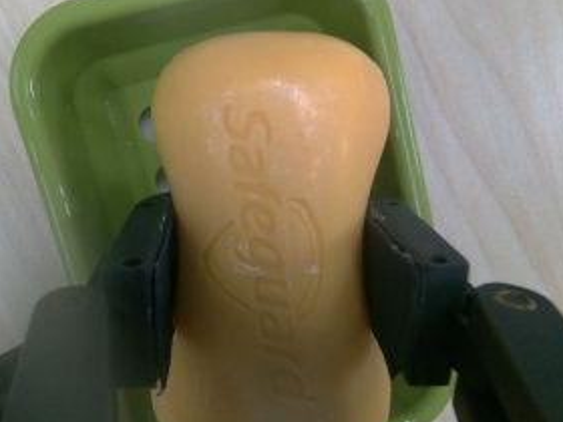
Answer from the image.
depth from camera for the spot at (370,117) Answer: 83 millimetres
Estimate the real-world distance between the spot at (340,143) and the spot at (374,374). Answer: 48 millimetres
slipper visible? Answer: no
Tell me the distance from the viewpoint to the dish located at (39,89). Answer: 93 millimetres
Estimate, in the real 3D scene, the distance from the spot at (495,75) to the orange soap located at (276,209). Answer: 114 millimetres
